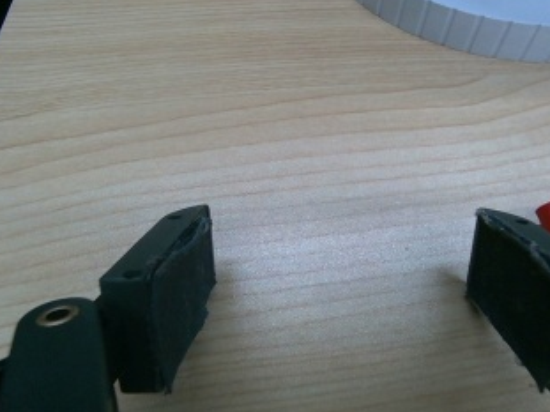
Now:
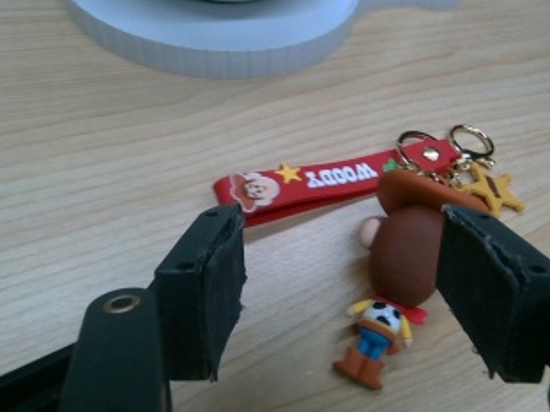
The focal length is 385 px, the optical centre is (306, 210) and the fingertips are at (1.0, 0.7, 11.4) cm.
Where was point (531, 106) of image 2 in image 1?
out of view
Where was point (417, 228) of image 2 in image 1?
out of view
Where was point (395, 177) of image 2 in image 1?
out of view
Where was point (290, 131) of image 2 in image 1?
out of view
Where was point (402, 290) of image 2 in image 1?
out of view
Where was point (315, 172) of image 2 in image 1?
out of view
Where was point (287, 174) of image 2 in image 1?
out of view
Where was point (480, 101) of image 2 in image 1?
out of view
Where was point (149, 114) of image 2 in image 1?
[430, 96]
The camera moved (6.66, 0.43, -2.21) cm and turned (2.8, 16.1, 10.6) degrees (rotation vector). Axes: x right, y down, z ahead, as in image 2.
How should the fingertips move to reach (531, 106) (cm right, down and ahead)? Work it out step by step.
Match in image 1: out of view, so can't triangulate
Estimated depth ≈ 21.6 cm
Right of the camera = (x - centre x) × depth / focal length = (531 - 306) × 21.6 / 385 = 12.6 cm
Down from the camera = (y - centre y) × depth / focal length = (106 - 210) × 21.6 / 385 = -5.8 cm
Offset = (right, down, depth) - fingertips = (12.6, -5.8, 21.6) - (1.0, 0.7, 11.4) = (11.6, -6.5, 10.2) cm
If I closed now, would that point be between the fingertips? no
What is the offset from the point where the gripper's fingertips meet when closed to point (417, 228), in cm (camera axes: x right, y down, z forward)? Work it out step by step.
Match in image 1: out of view, so can't triangulate
Estimated depth ≈ 11.4 cm
Right of the camera = (x - centre x) × depth / focal length = (417 - 306) × 11.4 / 385 = 3.3 cm
Down from the camera = (y - centre y) × depth / focal length = (228 - 210) × 11.4 / 385 = 0.5 cm
Offset = (right, down, depth) - fingertips = (3.3, 0.5, 11.4) - (1.0, 0.7, 11.4) = (2.3, -0.2, 0.0) cm
If I closed now, would that point be between the fingertips? maybe
